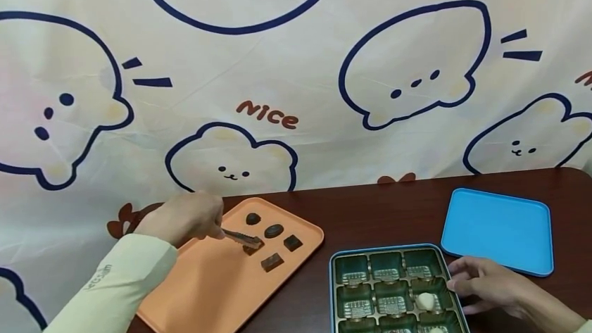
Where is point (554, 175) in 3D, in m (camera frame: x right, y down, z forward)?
(0.576, 0.020, 0.670)

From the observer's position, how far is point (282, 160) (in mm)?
686

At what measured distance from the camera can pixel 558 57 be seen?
19.80 inches

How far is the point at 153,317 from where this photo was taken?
0.56 meters

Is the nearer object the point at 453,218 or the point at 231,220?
the point at 453,218

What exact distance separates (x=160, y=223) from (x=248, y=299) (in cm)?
22.2

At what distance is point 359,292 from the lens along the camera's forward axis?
51.5cm

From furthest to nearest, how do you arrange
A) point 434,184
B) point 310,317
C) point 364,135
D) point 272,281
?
1. point 434,184
2. point 364,135
3. point 272,281
4. point 310,317

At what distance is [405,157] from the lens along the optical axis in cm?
68.9

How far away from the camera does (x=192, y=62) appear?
1.796 feet

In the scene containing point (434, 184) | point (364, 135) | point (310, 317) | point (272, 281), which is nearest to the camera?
point (310, 317)

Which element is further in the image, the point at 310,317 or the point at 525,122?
the point at 525,122

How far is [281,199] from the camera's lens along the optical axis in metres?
0.76

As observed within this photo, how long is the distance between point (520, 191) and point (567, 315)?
0.38 meters

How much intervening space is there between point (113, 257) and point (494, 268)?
0.46 meters

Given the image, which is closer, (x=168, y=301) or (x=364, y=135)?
(x=168, y=301)

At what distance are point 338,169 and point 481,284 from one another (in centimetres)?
38.1

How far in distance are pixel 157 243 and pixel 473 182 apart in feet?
2.06

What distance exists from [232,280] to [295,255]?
0.11m

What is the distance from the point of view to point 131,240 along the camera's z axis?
0.41 meters

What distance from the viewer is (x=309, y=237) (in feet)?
2.06

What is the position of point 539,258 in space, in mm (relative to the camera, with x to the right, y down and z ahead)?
(407, 172, 502)

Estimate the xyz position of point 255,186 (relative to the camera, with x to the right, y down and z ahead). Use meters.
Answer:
(-0.083, 0.047, 0.741)
